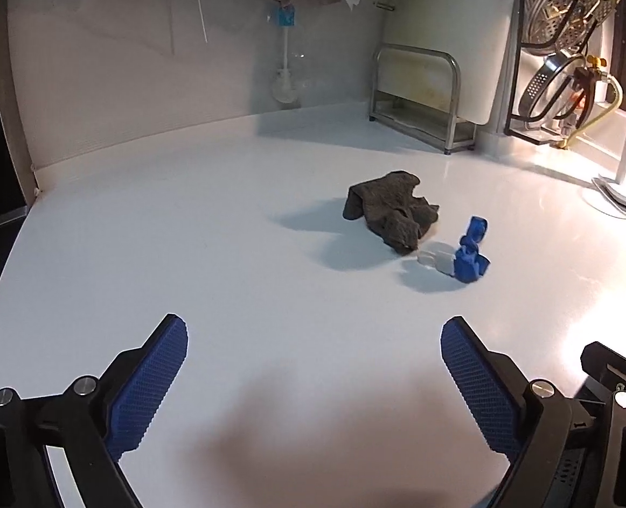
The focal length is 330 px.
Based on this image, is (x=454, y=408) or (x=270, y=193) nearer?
(x=454, y=408)

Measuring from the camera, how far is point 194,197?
1.251 ft

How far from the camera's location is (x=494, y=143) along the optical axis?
492 millimetres

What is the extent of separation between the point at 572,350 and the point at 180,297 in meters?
0.32

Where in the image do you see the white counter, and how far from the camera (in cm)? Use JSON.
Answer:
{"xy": [207, 253], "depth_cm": 29.5}

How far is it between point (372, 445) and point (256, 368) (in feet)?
0.28

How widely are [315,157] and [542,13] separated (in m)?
0.43

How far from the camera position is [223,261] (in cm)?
28.7

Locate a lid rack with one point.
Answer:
(572, 27)

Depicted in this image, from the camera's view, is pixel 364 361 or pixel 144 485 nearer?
pixel 144 485

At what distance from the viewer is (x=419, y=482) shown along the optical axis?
13.9 centimetres

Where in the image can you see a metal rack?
(421, 103)

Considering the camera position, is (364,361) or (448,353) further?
(364,361)

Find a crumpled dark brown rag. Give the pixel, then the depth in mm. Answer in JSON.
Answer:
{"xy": [391, 211], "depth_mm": 297}

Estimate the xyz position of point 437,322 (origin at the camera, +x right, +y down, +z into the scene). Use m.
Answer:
(0.092, 0.052, 0.230)

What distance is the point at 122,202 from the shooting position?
37.6 cm

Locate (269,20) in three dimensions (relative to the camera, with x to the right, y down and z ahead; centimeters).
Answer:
(-7.5, -38.9, 44.9)

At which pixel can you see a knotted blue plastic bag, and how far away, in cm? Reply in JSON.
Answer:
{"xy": [470, 252], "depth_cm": 27.0}

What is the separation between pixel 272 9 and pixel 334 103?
0.737 ft

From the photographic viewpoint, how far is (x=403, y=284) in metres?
0.26

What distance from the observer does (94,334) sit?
21.1 centimetres

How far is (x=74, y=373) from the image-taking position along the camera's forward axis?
0.18 m
